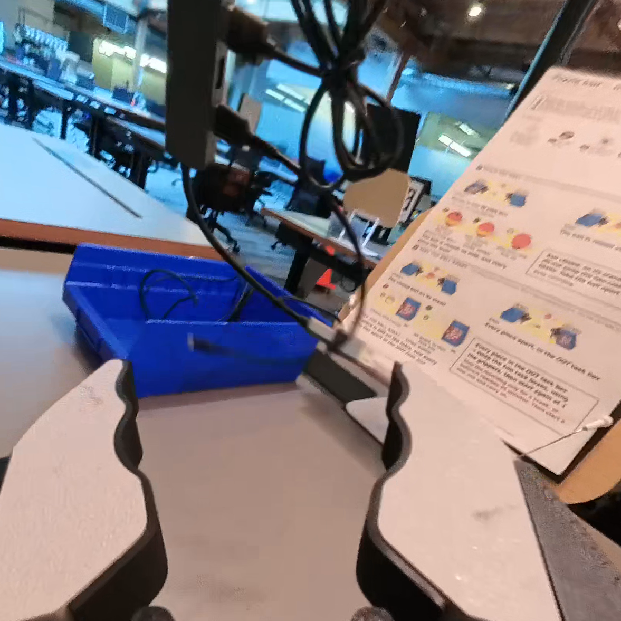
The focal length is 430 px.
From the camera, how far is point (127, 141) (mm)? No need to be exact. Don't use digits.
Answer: three thousand six hundred ninety-one millimetres
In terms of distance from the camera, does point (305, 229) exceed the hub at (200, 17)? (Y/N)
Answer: Y
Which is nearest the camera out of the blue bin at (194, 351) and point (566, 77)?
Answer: the blue bin at (194, 351)
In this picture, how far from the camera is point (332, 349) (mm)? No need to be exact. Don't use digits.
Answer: five hundred twenty-eight millimetres
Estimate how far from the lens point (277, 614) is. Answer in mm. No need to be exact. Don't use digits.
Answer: two hundred seventy-three millimetres
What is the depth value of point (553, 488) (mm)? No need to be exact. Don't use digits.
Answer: four hundred two millimetres
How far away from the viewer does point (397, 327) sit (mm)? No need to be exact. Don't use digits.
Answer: five hundred thirty-three millimetres
